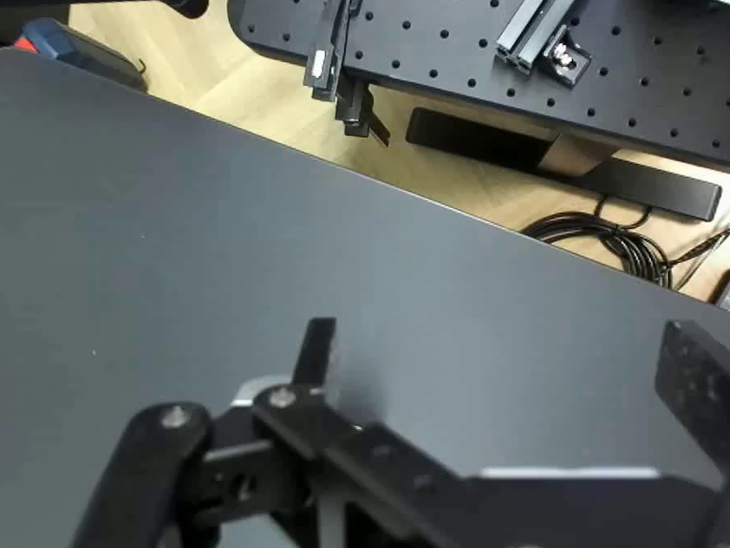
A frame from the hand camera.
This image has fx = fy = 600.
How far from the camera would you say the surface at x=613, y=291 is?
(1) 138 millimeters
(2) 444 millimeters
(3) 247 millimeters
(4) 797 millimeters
(2)
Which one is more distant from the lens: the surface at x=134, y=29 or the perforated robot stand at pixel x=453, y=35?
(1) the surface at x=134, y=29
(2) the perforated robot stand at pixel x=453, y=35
(1)
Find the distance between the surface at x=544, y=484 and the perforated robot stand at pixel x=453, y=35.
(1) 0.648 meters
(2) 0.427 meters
(2)
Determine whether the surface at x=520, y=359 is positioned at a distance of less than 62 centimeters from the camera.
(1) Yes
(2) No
(1)
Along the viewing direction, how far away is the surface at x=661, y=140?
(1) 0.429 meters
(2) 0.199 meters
(1)
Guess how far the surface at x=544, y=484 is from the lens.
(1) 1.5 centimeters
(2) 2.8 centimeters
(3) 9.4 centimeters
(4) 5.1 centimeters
(3)
